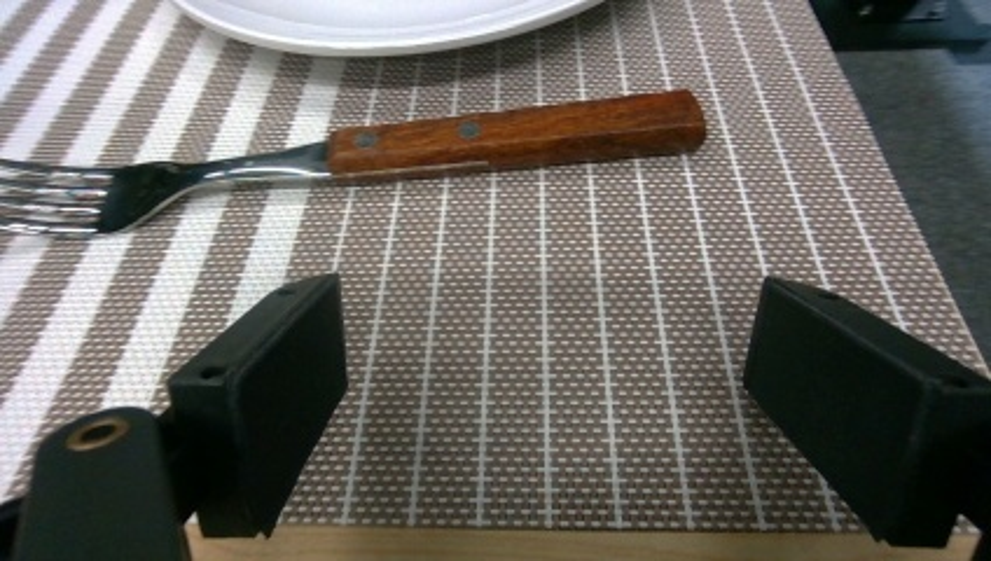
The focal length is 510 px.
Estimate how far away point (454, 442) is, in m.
0.101
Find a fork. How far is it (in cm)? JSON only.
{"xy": [66, 202], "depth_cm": 14.0}
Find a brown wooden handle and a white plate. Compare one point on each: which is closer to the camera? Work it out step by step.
Brown wooden handle: at (650, 122), depth ≈ 12.8 cm
White plate: at (335, 29), depth ≈ 15.0 cm
Depths: 12.8 < 15.0
Answer: brown wooden handle
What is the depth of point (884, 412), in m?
0.063
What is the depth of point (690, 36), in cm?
16.0
